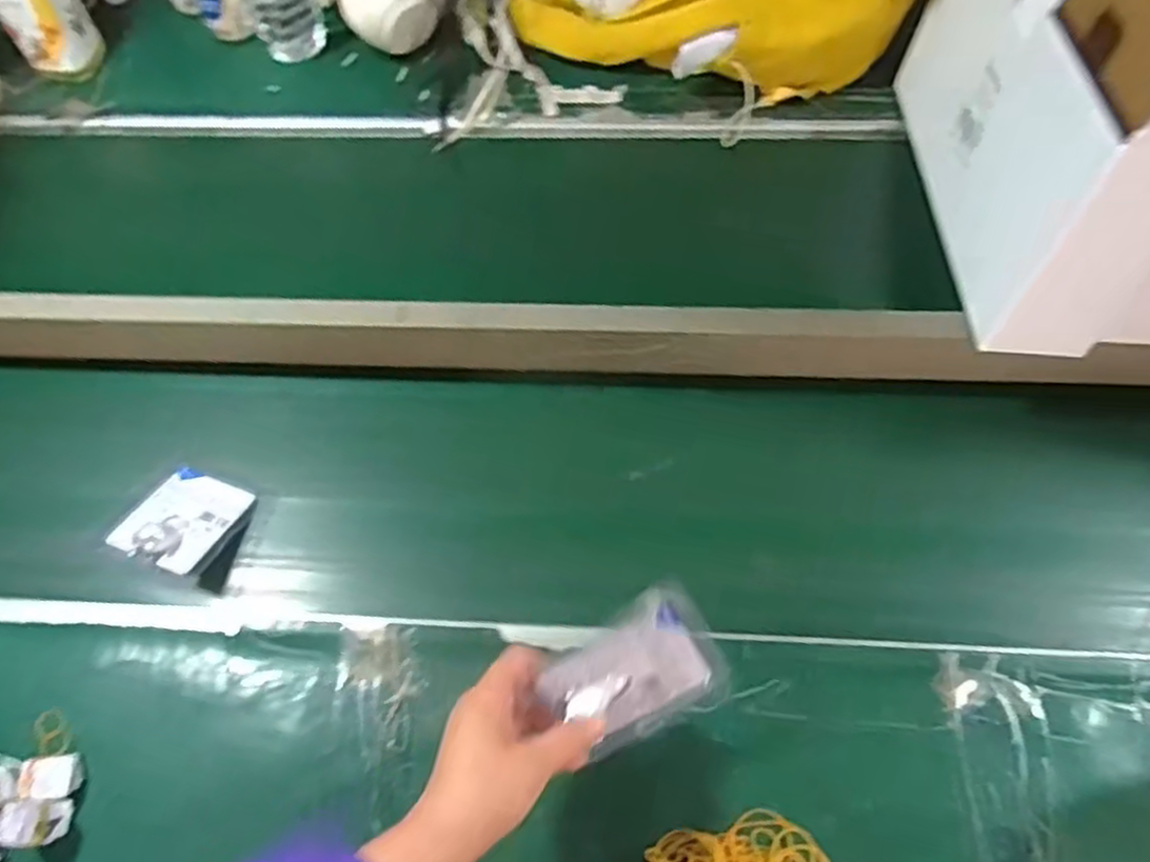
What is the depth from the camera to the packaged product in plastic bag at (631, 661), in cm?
45.6
